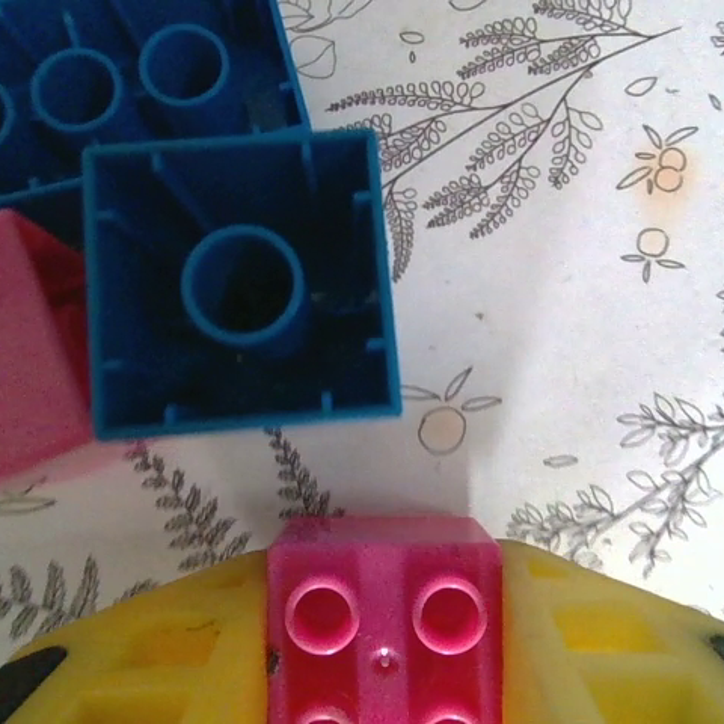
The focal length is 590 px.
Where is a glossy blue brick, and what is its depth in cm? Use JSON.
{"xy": [300, 332], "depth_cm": 6.8}
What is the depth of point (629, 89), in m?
0.111
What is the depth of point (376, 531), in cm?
8.7
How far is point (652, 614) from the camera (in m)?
0.069
